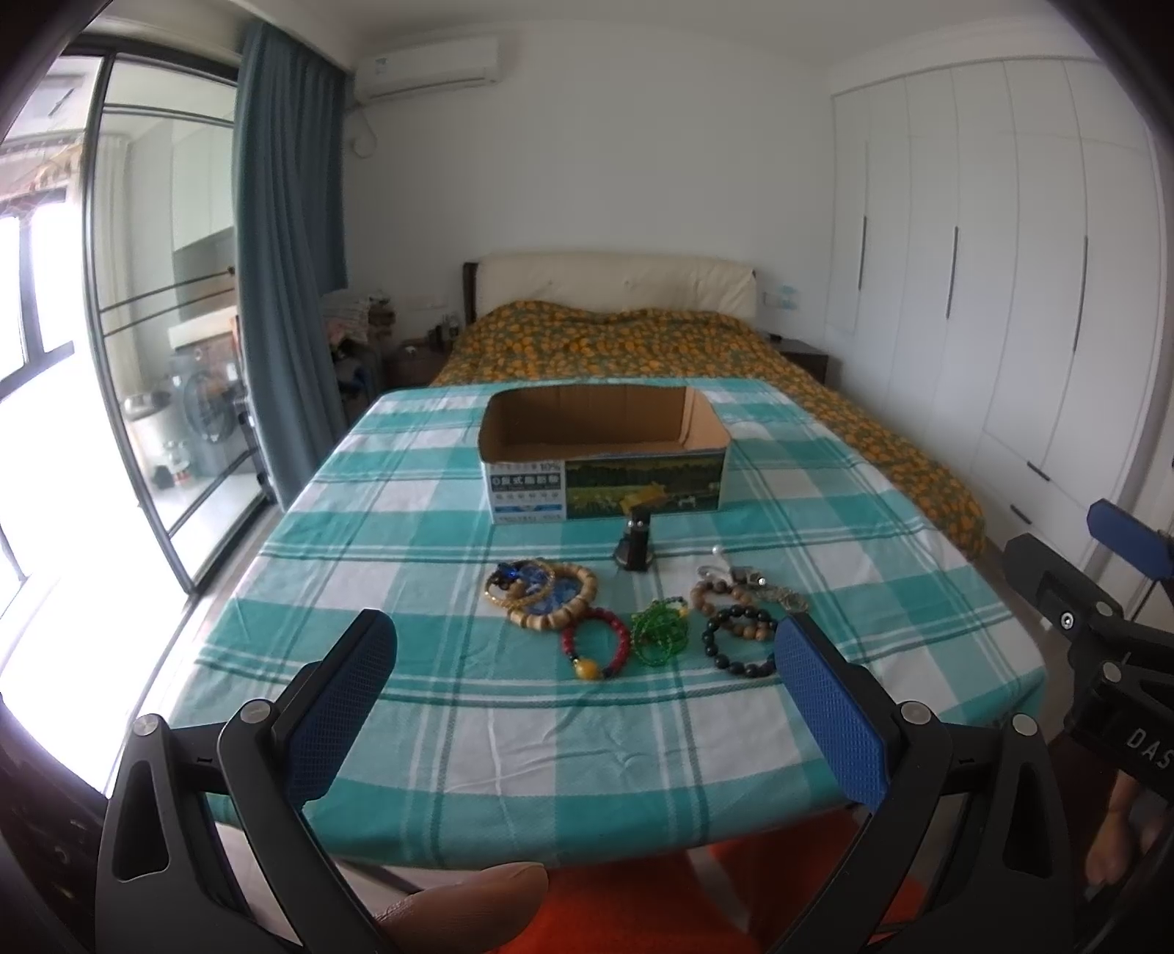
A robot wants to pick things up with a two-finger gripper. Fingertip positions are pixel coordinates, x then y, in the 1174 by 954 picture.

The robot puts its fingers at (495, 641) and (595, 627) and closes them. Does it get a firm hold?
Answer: No

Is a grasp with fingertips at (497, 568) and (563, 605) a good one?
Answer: Yes

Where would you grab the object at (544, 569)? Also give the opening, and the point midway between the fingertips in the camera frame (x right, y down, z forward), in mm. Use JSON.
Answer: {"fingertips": [[475, 601], [566, 594]], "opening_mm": 85, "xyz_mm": [-58, 103, 406]}

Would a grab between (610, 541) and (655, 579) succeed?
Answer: No

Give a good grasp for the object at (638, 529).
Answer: [[614, 536], [655, 531]]

